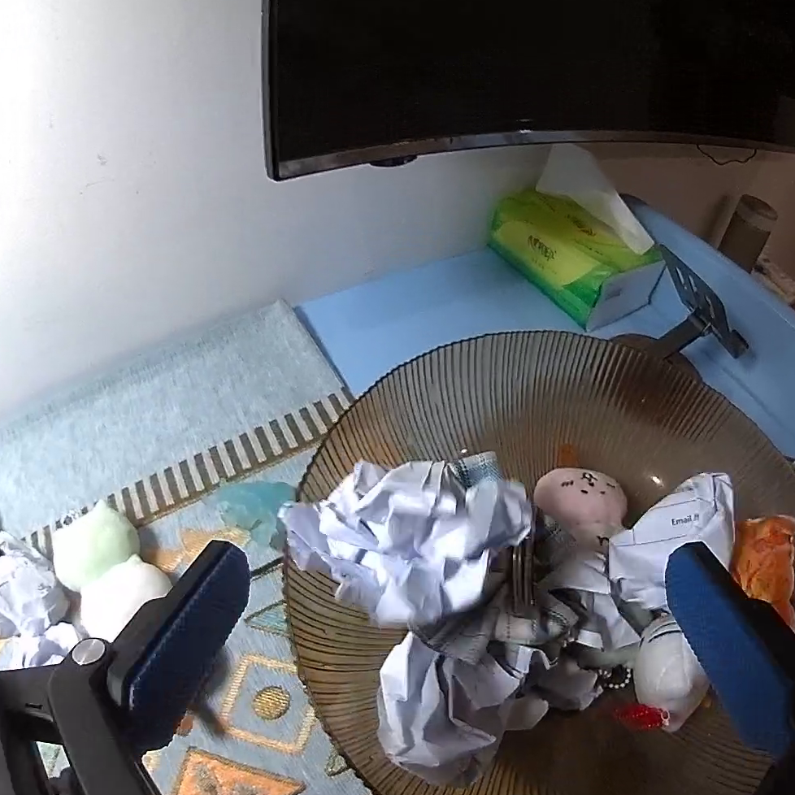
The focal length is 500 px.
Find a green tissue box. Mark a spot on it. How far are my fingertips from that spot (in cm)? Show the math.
Where the fingertips would meet: at (453, 530), depth ≈ 13.1 cm
Green tissue box: at (547, 237), depth ≈ 38.3 cm
Ahead = object depth − fingertip depth = 38.3 − 13.1 = 25.2 cm
Right of the fingertips ≈ 7.5 cm
Down from the fingertips ≈ -16.5 cm
Distance = √(ahead² + right² + down²) = √(25.2² + 7.5² + (-16.5)²) = 31.0 cm
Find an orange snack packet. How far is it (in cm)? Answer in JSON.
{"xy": [764, 541], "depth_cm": 18.8}
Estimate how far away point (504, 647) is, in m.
0.160
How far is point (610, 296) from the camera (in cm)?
37.2
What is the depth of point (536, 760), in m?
0.184
